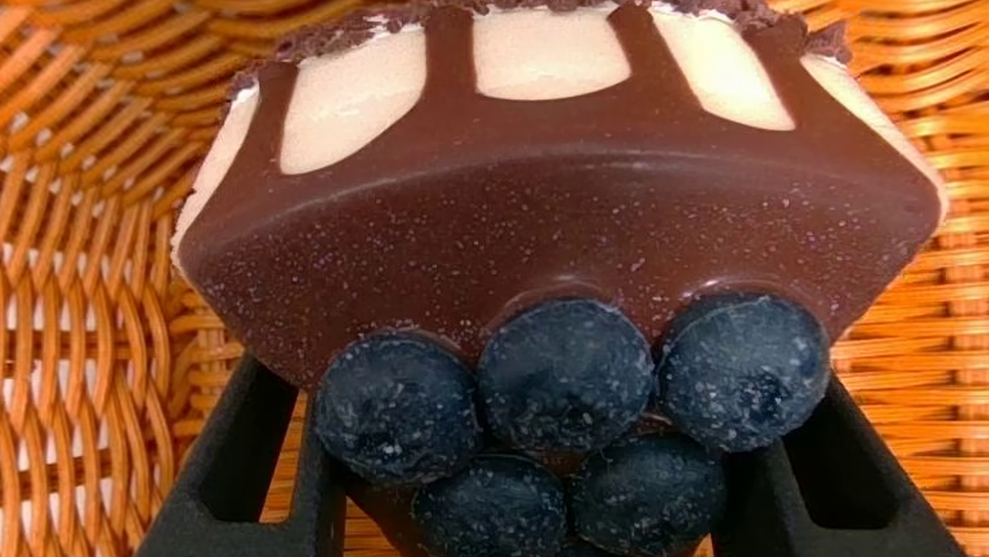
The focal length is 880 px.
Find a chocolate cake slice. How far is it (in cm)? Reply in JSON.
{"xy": [565, 199], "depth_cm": 7.2}
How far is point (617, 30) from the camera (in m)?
0.085
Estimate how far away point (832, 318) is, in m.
0.081
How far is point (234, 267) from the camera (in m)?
0.079
